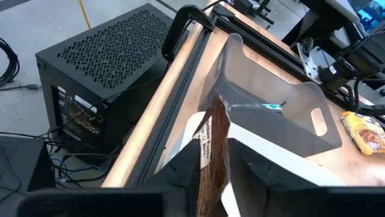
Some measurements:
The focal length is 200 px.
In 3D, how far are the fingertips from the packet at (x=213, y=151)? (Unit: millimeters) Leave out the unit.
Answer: 4
